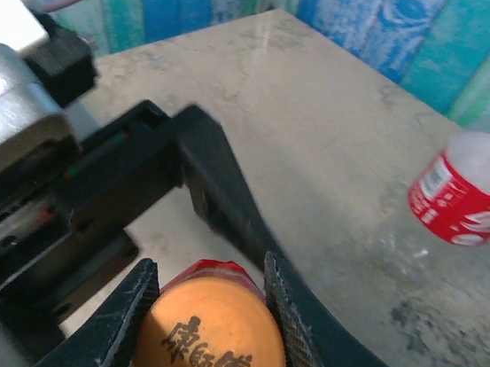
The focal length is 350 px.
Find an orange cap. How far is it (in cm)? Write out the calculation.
Location: (207, 324)
Edges: (142, 325), (276, 325)
Span in the image = 276 - 142 = 134 px
True span ≈ 2.8 cm
Distance from the camera = focal length * true span / span in the image = 350 * 2.8 / 134 = 7.3 cm
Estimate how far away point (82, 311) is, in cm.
34.0
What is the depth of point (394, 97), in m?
0.584
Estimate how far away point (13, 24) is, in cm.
8.9
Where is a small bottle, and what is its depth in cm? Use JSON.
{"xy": [441, 215], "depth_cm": 28.0}
